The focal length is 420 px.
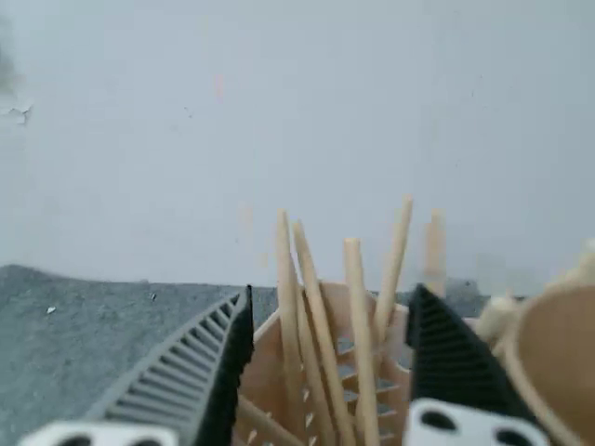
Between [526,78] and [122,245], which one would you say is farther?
[122,245]

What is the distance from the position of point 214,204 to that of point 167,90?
0.11 m

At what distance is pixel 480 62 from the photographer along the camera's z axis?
0.29m

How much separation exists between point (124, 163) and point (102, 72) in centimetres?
8.2

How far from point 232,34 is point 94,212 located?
230mm

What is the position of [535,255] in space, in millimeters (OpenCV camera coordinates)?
(223, 30, 384)

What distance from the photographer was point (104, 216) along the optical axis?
42.3 cm

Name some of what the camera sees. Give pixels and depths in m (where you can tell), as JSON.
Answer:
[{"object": "upright chopsticks", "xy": [323, 334]}, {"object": "pale wall", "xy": [297, 112], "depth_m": 0.332}, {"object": "cup", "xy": [558, 354]}]

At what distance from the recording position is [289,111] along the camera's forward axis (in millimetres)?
332

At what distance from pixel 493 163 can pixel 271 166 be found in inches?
7.04

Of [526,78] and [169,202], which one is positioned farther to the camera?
[169,202]

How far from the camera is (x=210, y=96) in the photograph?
33.4 cm

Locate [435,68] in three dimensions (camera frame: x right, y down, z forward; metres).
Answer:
(0.102, -0.108, 0.297)

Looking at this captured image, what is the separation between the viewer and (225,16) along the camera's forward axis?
29.7cm

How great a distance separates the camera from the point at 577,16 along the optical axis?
0.869 ft

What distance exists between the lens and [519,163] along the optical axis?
0.33 metres

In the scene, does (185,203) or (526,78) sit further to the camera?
(185,203)

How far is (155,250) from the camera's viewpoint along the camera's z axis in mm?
441
